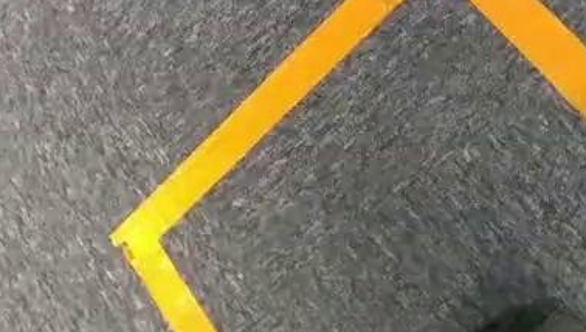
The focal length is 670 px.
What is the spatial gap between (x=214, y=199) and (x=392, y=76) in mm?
223

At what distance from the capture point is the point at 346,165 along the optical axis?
655 mm

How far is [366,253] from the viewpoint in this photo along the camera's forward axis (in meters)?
0.645

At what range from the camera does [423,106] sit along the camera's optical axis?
2.069ft

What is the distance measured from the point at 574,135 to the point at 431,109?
125mm

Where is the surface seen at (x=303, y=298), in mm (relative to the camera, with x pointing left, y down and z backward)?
(-9, 127, -665)

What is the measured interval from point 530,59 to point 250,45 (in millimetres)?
279

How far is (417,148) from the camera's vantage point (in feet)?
2.071

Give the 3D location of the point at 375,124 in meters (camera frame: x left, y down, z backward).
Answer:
(-0.079, -0.041, -0.646)

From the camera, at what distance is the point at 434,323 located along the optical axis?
622mm

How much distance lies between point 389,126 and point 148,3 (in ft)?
1.027

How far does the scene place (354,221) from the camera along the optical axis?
2.135 ft

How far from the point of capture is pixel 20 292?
0.779 metres

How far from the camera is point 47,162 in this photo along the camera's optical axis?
0.777m

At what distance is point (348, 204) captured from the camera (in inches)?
25.70

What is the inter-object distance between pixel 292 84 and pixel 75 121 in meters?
0.271

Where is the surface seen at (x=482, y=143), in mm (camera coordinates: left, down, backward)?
(-172, -22, -611)

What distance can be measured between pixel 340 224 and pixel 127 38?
323mm
